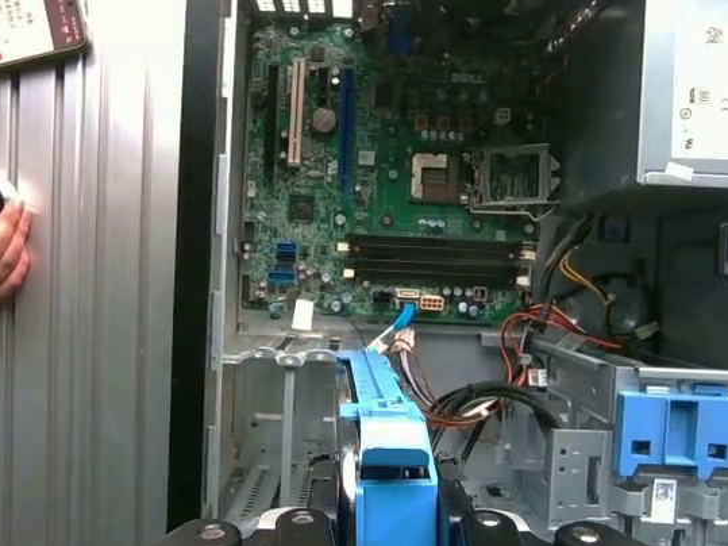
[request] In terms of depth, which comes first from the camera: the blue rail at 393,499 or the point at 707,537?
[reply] the blue rail at 393,499
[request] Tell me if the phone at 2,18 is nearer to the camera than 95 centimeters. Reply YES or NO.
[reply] YES
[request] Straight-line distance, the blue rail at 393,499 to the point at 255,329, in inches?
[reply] 13.0 inches
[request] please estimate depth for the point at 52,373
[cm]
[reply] 45.6 centimeters
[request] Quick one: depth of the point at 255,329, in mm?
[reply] 448 millimeters
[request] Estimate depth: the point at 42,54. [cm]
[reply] 44.7 centimeters
